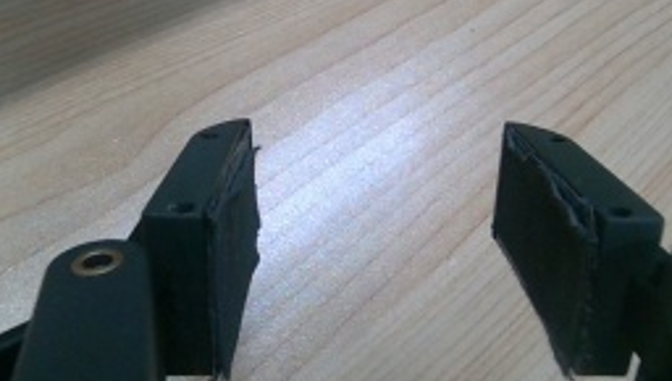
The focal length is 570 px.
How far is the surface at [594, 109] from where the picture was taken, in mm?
190

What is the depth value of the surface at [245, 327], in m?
0.134

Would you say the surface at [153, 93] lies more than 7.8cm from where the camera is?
yep

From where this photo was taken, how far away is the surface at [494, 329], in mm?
146

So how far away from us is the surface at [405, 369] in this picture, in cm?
13.7

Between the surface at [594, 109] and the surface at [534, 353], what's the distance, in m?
0.089

